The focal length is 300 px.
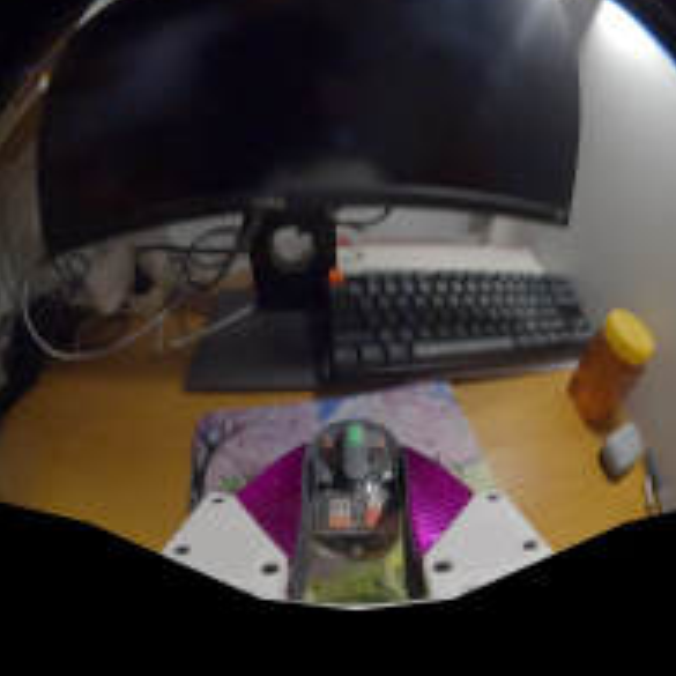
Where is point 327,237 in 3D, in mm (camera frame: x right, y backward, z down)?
(-13, -331, -114)

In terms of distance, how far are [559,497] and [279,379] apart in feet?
1.02

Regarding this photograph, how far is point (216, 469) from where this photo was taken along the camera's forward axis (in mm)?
239

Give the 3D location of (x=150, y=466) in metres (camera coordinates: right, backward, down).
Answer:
(-0.186, -0.234, 0.125)

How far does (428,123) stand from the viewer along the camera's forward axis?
173 mm

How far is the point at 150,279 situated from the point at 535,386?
573 mm

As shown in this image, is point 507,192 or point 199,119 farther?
point 507,192

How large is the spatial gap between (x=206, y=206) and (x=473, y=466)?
12.30 inches

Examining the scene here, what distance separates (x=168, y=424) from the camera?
0.894ft

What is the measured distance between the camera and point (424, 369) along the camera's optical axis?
28.8 centimetres

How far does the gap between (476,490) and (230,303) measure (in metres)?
0.38

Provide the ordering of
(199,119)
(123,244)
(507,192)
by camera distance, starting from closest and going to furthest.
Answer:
(199,119)
(507,192)
(123,244)

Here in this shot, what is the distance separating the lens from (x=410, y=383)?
0.31 metres

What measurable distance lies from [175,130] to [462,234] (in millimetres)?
498

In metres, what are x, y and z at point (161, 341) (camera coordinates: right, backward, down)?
(-0.245, -0.368, 0.005)

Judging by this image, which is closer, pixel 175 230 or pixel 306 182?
pixel 306 182

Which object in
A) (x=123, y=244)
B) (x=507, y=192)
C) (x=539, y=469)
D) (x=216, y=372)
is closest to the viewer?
(x=507, y=192)

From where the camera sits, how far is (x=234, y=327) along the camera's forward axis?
370 mm

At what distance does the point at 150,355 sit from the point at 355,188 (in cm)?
32.8

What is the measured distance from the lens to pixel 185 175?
7.29 inches

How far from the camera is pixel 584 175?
0.884ft

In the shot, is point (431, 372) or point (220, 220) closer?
point (431, 372)

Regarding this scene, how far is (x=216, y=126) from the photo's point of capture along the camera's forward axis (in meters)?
0.17
